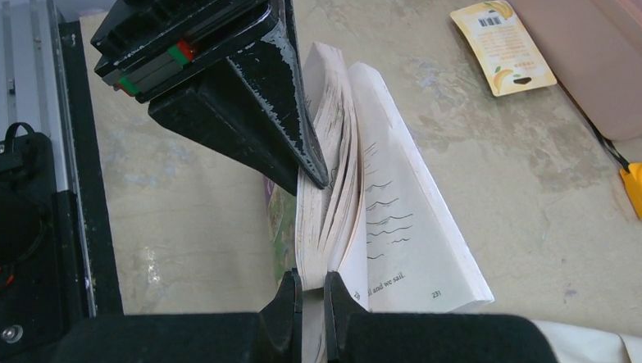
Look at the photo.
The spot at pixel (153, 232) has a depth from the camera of 12.7in.
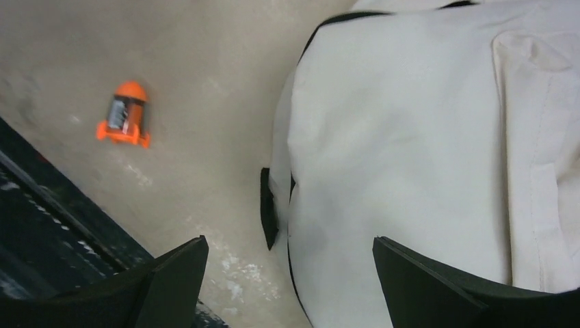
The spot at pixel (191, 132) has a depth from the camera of 10.0in.
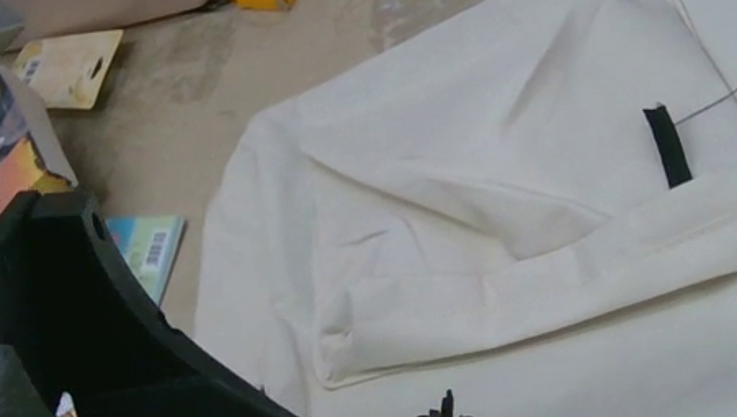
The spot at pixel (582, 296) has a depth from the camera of 11.8in.
